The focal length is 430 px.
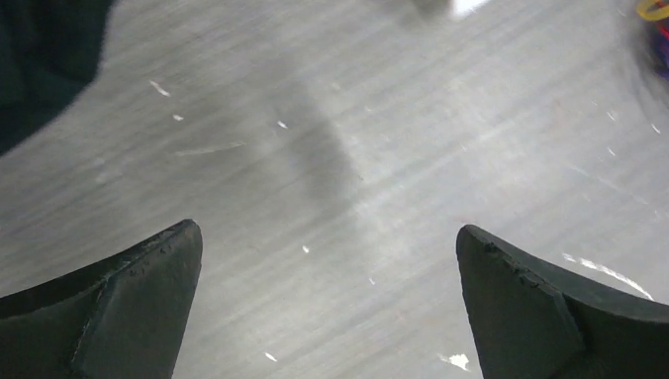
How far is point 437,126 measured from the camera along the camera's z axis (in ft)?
0.823

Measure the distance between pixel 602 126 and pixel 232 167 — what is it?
0.754ft

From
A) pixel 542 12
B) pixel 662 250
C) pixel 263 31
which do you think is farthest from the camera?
pixel 662 250

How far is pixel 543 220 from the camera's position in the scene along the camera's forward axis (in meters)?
0.272

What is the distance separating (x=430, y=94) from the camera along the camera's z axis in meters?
0.247

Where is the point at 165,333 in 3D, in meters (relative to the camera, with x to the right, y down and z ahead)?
(-0.046, 0.040, 0.118)

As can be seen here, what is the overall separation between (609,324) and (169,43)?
223 mm

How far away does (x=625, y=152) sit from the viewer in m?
0.273

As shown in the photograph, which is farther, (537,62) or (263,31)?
(537,62)

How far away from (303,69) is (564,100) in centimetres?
16.2

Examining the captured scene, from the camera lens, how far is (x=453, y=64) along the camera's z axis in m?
0.246

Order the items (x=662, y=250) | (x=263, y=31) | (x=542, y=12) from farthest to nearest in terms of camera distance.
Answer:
(x=662, y=250)
(x=542, y=12)
(x=263, y=31)

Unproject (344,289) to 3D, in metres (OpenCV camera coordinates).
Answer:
(0.006, 0.060, 0.259)

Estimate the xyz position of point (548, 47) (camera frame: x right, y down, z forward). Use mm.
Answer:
(129, -86, 253)

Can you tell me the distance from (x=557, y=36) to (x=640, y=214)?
0.132 m

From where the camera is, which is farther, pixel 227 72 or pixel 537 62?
pixel 537 62

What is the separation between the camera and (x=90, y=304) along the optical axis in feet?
0.267

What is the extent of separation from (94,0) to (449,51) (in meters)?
0.188

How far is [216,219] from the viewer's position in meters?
0.240

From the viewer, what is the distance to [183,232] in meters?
0.131

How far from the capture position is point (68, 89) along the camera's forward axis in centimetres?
20.9

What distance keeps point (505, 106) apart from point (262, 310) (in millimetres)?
189

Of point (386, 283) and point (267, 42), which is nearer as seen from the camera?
point (267, 42)
